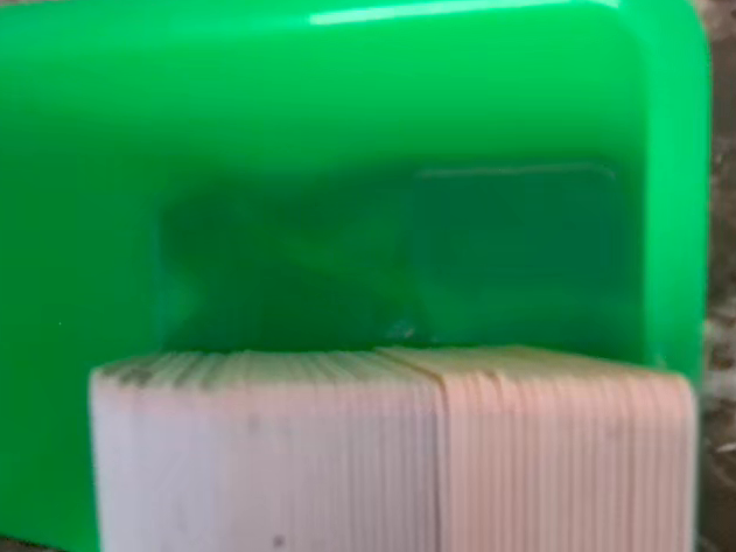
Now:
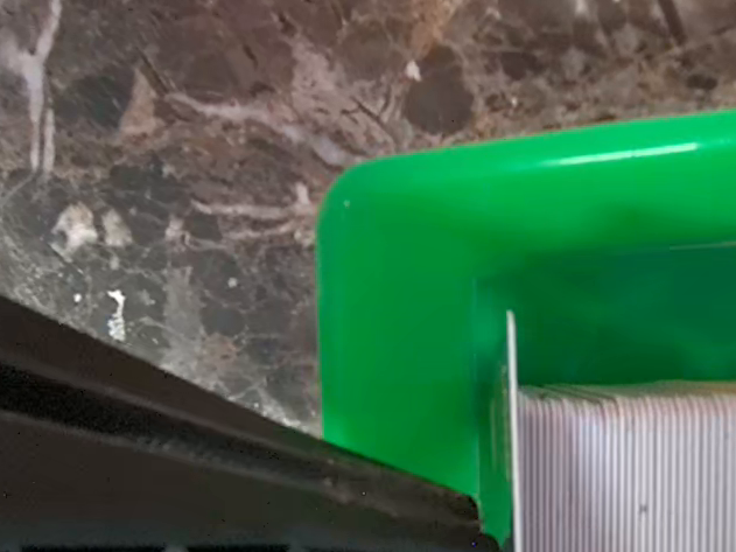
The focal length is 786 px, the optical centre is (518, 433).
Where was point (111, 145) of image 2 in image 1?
out of view
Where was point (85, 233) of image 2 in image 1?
out of view
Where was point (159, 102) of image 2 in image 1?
out of view
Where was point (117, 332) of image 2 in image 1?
out of view
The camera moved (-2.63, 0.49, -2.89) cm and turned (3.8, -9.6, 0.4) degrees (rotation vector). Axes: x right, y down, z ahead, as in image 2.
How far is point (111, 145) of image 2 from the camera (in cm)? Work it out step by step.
Match in image 1: out of view, so can't triangulate
Depth by eye ~ 20.1 cm
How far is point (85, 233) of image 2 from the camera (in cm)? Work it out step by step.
Match in image 1: out of view, so can't triangulate
Depth by eye ~ 20.7 cm
